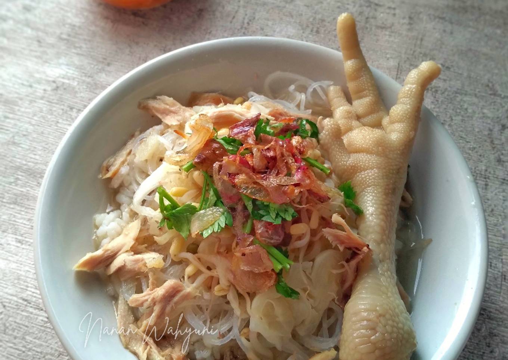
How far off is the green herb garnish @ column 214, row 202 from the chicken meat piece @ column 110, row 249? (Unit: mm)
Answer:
47
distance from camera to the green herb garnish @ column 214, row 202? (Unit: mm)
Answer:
259
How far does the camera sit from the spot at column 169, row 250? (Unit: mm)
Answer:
267
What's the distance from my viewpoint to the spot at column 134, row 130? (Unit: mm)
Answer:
306
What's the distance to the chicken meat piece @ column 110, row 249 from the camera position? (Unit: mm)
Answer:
265
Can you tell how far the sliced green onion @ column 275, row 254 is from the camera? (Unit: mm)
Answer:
249
